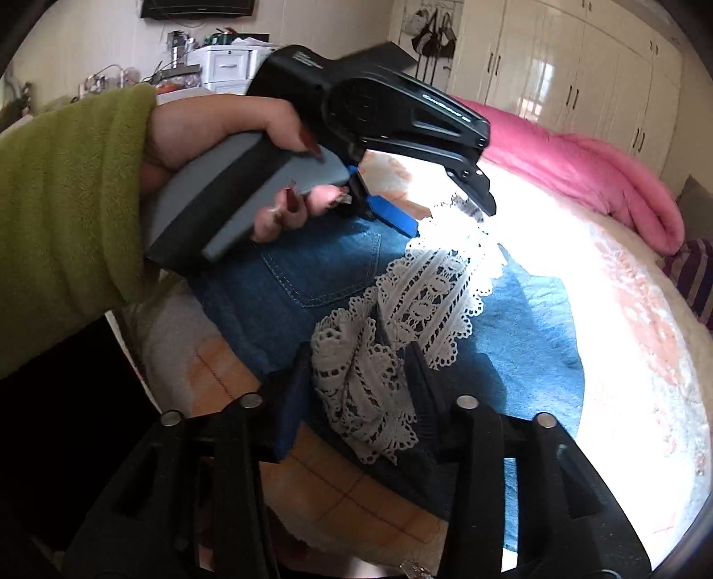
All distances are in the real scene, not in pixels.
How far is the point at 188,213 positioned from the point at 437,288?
0.448ft

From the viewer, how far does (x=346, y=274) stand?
0.187m

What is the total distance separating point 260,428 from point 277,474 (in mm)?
68

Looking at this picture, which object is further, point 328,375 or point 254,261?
point 254,261

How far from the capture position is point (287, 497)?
0.102 m

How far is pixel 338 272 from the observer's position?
18.6 cm

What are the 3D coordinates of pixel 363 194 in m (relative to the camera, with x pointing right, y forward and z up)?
(0.005, 0.208, 0.071)

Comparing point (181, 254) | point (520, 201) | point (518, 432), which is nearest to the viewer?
point (518, 432)

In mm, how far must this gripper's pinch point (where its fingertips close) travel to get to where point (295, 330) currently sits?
44

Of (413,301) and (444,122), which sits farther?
(413,301)

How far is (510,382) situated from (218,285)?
0.196m

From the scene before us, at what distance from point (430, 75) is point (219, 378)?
3.614m

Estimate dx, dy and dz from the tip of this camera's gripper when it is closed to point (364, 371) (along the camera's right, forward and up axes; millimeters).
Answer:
(2, -7, -4)

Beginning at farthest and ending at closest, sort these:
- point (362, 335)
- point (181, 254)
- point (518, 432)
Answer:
point (362, 335)
point (181, 254)
point (518, 432)

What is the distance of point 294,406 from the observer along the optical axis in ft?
0.281

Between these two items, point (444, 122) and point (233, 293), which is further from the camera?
point (233, 293)

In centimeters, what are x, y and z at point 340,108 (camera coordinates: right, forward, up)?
(-0.8, 11.4, 8.5)

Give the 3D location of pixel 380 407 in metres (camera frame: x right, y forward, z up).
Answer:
(0.011, 0.116, -0.056)

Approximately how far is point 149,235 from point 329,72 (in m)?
0.110

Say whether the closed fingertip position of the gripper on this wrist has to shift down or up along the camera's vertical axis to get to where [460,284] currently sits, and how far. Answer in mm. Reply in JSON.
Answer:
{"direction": "up", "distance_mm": 36}

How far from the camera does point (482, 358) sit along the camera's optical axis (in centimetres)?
15.0

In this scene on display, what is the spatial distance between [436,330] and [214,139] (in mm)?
149

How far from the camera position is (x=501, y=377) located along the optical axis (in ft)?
0.467

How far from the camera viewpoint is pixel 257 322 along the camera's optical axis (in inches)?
6.06

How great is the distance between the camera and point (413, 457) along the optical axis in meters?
0.106

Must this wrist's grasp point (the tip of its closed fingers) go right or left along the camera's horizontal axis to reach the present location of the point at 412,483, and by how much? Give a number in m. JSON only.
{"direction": "right", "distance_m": 0.025}

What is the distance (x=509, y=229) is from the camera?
0.329m
